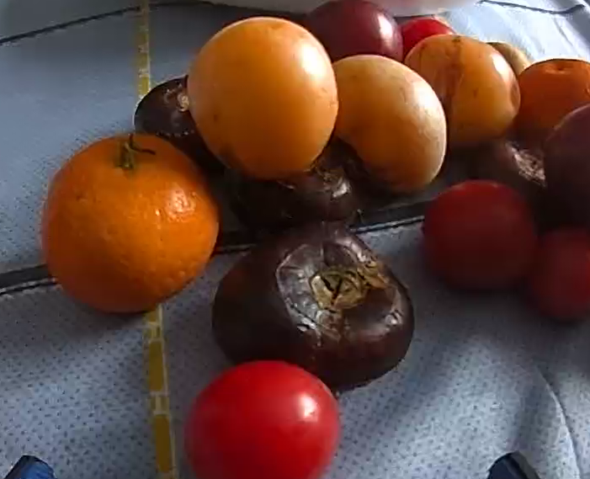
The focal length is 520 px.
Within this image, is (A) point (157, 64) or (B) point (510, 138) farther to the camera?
(A) point (157, 64)

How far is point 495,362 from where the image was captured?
0.128m

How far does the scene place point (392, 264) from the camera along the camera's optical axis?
0.150 meters

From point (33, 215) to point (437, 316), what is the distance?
128 mm

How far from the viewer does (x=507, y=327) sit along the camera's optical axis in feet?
0.444

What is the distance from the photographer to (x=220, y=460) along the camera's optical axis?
0.088 meters

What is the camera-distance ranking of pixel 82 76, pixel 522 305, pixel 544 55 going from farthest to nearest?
pixel 544 55, pixel 82 76, pixel 522 305

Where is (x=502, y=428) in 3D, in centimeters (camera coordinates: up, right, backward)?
(-4.5, 5.2, -11.5)

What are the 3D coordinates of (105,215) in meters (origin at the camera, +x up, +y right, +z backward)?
(0.006, -0.042, -0.111)

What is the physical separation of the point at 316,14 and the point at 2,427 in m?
0.173

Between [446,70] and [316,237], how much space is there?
77mm

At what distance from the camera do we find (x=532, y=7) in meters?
0.308

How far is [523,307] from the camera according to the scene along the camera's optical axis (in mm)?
140

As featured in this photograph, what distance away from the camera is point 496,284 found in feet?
0.452

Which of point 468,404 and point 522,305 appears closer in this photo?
point 468,404

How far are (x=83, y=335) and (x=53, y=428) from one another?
0.027 meters

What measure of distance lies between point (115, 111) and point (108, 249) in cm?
9.8

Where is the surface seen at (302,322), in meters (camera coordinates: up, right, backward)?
(-0.018, 0.002, -0.112)

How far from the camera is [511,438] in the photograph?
113 mm

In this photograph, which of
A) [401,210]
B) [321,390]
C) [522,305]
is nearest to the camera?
[321,390]

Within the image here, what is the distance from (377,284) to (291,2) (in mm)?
149

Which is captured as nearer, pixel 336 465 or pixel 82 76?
pixel 336 465

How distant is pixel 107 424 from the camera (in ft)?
0.365
